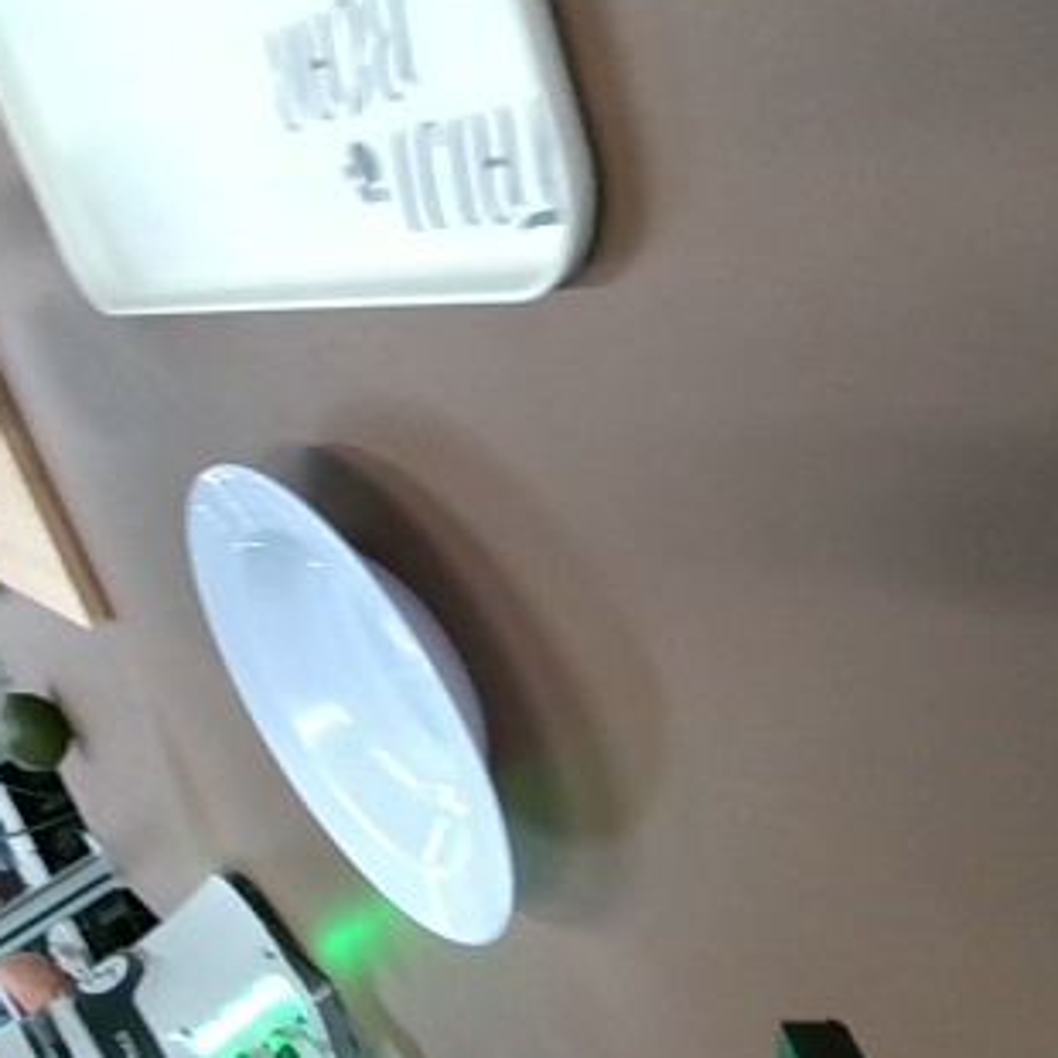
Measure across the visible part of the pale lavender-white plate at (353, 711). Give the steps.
Physical size: about 20.8 cm
Edges: (228, 466), (497, 937)
Size in the image = sqrt((497 - 228)^2 + (937 - 466)^2) = 542 px
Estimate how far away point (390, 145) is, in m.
0.38
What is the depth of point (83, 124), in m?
0.55
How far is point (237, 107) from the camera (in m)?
0.44
